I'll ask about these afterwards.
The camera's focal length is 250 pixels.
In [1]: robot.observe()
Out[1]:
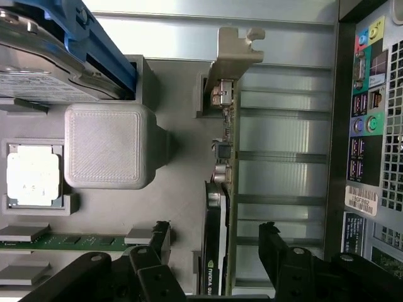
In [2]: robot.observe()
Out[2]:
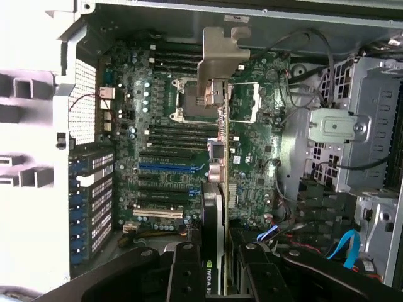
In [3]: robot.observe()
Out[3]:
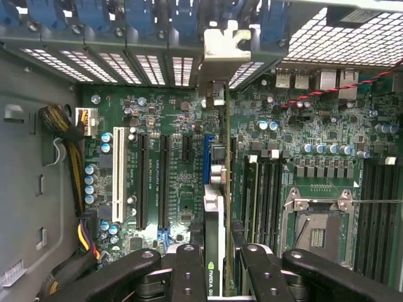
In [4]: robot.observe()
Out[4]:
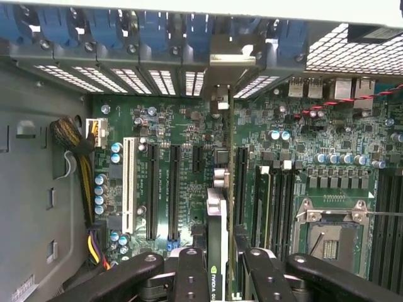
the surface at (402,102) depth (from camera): 23.5 centimeters
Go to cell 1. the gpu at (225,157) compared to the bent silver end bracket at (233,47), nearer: The bent silver end bracket
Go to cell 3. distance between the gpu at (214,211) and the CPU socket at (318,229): 17.1 centimeters
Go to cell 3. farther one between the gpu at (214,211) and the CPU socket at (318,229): The CPU socket
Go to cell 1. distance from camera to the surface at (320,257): 22.5 centimeters
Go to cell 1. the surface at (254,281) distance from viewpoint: 23.2 centimeters
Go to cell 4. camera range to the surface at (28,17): 10.8 centimeters
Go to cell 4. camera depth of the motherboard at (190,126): 23.1 centimeters
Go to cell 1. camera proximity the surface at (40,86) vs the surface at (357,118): The surface at (40,86)
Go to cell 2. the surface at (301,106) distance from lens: 40.4 centimeters
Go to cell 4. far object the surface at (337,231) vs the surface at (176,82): The surface at (337,231)
